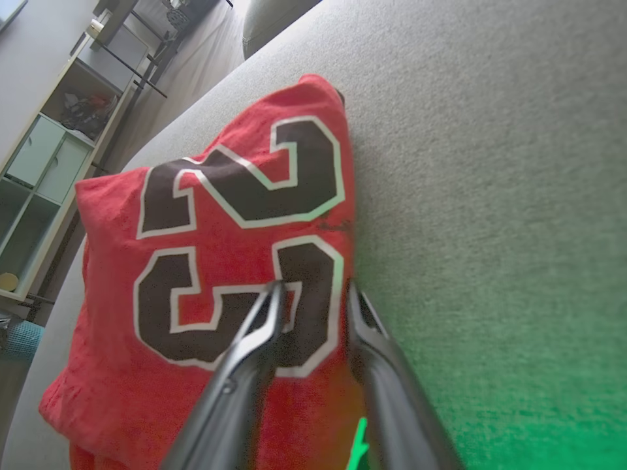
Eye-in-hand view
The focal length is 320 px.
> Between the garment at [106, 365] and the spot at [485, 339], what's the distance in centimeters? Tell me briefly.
Somewhere around 13.7 cm.
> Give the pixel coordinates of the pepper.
I can't spot any pepper.
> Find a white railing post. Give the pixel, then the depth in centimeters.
I'd need a view that shows the white railing post, and this one doesn't.
